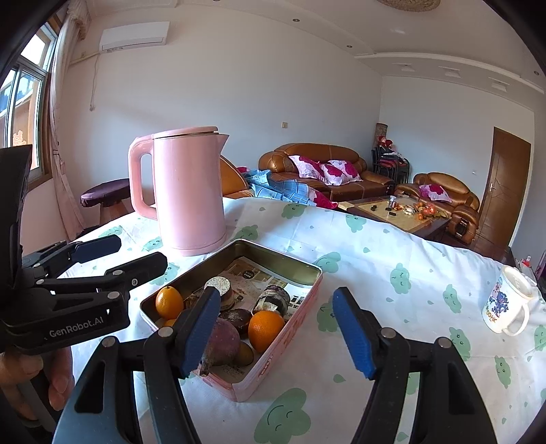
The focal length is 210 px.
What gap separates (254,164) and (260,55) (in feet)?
5.17

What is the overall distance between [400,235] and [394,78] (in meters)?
4.83

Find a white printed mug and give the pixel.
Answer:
(508,304)

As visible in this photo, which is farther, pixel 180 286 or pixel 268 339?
pixel 180 286

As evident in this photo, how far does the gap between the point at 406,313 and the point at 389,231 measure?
0.17 m

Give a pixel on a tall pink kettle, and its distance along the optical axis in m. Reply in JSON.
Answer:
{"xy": [188, 191], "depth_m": 0.327}

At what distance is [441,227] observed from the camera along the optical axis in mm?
1550

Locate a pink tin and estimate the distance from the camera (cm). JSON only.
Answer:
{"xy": [317, 270], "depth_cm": 28.7}

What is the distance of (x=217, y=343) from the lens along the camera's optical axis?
161 mm

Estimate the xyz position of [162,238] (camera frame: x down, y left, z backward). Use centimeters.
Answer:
(0.7, 22.7, -38.0)

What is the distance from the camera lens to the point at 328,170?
2580mm

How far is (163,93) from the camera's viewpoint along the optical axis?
1.65 metres

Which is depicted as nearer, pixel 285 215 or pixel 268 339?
pixel 268 339

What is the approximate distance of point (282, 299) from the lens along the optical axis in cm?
24.2

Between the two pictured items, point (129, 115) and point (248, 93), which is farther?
point (248, 93)

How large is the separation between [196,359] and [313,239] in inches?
13.94

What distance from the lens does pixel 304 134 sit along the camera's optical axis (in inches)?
113.76

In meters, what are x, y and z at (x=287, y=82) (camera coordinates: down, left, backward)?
(-2.143, -0.169, -2.371)

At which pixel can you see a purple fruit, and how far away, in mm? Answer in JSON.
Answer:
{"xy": [224, 338], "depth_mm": 167}

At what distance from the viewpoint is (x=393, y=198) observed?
5.512 ft

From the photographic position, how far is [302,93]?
257.1 centimetres
